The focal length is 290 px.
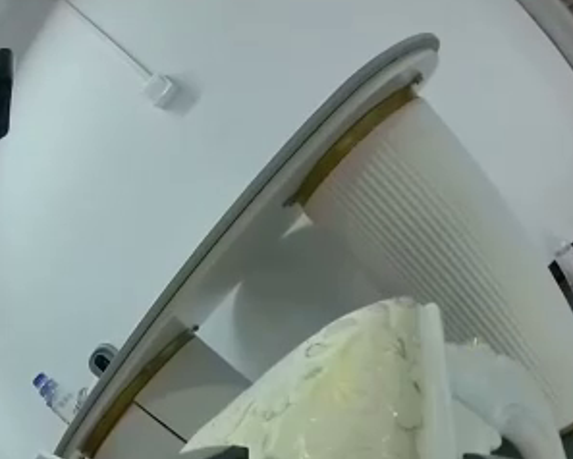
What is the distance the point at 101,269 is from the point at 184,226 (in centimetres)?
34.6

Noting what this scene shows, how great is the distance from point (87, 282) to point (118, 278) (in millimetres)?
119

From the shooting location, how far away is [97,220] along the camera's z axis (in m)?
1.098

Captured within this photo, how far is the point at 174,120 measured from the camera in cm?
94.3

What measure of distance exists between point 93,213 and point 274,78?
845 mm

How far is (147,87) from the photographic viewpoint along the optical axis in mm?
938

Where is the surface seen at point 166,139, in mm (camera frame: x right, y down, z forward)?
(-394, -303, 993)

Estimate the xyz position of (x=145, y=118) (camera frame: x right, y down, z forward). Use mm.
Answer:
(-475, -384, 999)

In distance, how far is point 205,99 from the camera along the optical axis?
0.855 m

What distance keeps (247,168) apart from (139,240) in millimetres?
539

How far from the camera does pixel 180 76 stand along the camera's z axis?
86.2cm

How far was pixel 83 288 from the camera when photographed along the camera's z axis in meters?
1.012

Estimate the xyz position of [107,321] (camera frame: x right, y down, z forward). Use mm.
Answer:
(-669, 295, 996)

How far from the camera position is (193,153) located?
0.962 m

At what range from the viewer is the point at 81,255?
41.18 inches

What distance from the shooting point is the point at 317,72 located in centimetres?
67.4
